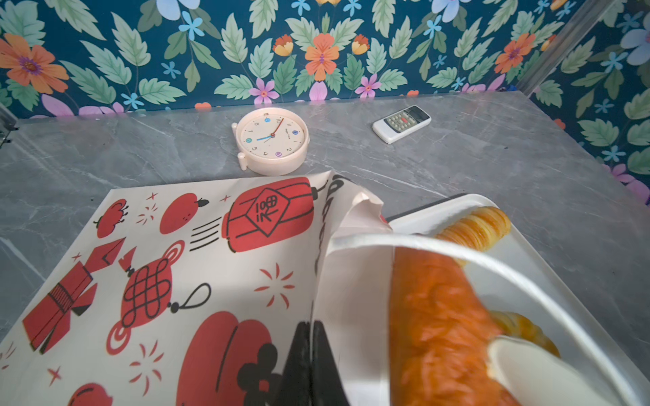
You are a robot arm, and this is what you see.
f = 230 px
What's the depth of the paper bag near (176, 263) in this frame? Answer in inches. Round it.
7 in
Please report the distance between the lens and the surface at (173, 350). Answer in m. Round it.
0.13 m
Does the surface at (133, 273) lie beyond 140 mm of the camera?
yes
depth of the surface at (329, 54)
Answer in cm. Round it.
46 cm
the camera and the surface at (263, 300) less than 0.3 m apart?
yes
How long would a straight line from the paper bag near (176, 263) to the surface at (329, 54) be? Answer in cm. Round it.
46 cm
